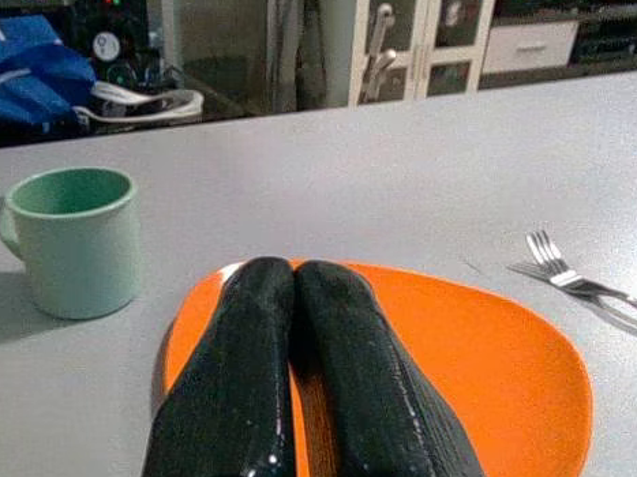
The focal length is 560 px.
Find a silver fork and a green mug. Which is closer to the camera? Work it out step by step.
Silver fork: pixel (592, 293), depth ≈ 39.8 cm
Green mug: pixel (77, 239), depth ≈ 34.9 cm
Compare the depths: 34.9 < 39.8
Answer: green mug
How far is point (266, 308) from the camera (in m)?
0.083
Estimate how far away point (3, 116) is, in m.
0.677
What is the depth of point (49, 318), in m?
0.377
